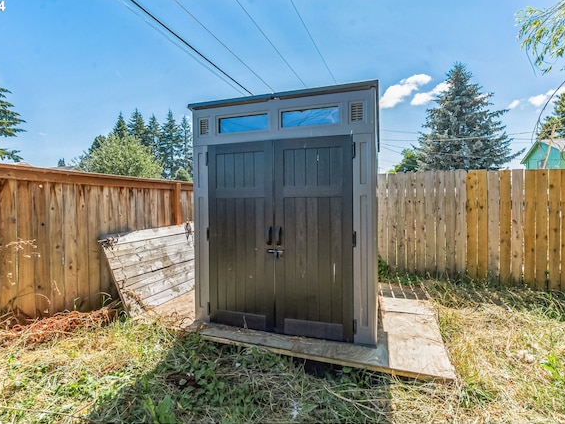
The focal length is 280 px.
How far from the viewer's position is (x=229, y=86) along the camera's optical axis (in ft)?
26.1

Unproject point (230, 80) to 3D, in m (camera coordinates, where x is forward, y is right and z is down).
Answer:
(7.20, -1.36, -3.45)

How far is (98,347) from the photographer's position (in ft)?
7.98

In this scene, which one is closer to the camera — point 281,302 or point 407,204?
point 281,302

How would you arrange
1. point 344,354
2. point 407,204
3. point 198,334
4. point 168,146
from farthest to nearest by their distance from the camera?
1. point 168,146
2. point 407,204
3. point 198,334
4. point 344,354

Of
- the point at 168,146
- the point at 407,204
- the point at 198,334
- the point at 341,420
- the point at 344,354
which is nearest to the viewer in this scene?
the point at 341,420

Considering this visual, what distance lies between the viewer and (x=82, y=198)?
10.1 feet

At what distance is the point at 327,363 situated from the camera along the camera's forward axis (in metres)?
2.28

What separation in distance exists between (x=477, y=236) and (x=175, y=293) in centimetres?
431

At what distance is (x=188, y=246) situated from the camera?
433 cm

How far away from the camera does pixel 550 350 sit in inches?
89.3

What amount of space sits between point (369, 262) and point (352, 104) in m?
1.35

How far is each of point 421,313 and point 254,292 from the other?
1.84 meters

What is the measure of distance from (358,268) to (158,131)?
1383 inches

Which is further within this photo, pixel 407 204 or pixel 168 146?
pixel 168 146

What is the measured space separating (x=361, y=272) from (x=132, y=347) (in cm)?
212

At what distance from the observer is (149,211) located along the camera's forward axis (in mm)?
3994

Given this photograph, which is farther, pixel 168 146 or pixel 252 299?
pixel 168 146

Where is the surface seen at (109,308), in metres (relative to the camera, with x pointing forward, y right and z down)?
(3.07, -1.94, 1.08)

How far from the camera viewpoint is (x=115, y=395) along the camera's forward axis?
1.87 m

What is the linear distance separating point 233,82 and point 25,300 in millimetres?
6516

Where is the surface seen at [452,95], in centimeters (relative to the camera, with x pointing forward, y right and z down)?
(1386, 851, -584)

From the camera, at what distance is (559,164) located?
11.0ft
